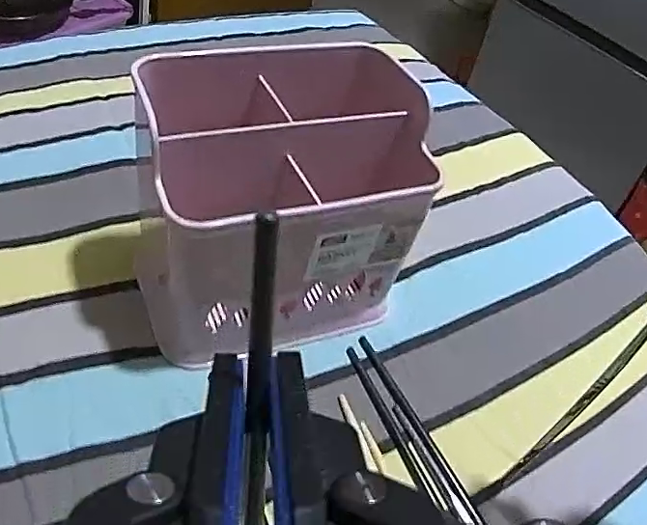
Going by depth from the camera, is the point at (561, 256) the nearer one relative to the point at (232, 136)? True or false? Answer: False
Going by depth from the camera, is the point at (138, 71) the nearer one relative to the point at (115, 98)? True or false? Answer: True
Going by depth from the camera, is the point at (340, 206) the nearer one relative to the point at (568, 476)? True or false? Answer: True
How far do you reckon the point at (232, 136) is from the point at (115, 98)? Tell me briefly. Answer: Somewhere around 25.0cm.
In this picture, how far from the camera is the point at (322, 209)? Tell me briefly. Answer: Depth: 26.9cm.
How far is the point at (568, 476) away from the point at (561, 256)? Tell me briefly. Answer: Best guess: 18.1cm.
